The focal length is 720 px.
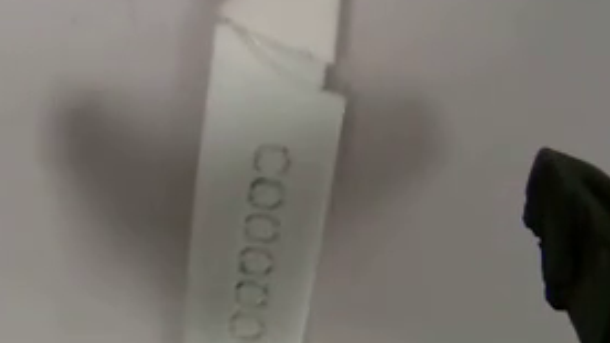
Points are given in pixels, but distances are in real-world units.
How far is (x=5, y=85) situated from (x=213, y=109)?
0.046m

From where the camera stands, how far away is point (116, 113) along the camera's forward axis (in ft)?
0.504

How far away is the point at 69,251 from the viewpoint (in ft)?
0.524

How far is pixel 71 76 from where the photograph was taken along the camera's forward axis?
0.496 feet

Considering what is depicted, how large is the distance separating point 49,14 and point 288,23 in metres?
0.051

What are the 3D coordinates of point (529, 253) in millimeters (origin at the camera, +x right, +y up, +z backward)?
(49, -18, -169)

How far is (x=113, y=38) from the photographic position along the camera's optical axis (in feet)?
0.493

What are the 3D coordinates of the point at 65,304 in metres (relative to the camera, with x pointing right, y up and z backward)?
(-0.056, -0.031, -0.162)

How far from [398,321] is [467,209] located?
0.099 ft

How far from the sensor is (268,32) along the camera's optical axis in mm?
142

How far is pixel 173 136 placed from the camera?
0.156 meters

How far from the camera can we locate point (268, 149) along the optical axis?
5.88 inches

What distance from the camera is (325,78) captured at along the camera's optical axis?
0.512 feet

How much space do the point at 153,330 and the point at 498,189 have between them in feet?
0.275

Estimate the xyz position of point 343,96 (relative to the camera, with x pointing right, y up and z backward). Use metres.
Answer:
(0.007, 0.016, -0.157)

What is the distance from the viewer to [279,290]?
0.517 ft
